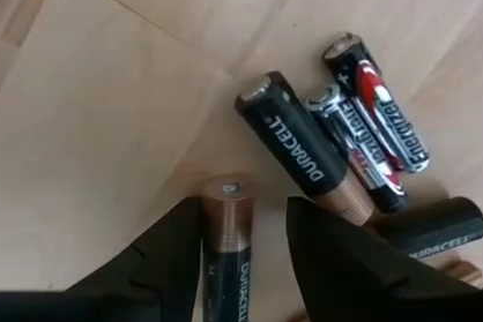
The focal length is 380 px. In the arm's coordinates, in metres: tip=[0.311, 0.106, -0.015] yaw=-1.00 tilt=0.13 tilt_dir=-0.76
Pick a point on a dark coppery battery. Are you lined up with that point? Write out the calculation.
Dark coppery battery: at (225, 194)
Going straight down, the gripper lands at: (242, 211)
Error right in the picture ≈ -0.007 m
Error up in the picture ≈ 0.012 m
Picture right, in the arm's axes = (cos(yaw), sin(yaw)) = (cos(-1.00), sin(-1.00)) = (0.540, -0.841)
Picture up, in the arm's axes = (-sin(yaw), cos(yaw)) = (0.841, 0.540)
Move = error right * picture right + error up * picture up = -0.007 * (0.540, -0.841) + 0.012 * (0.841, 0.540) = (0.006, 0.012) m
Target = tip + move = (0.311, 0.106) + (0.006, 0.012) = (0.317, 0.118) m
Distance to move = sqrt(0.006^2 + 0.012^2) = 0.013 m
Lined up (within 0.02 m)? 0.013 < 0.02, so yes
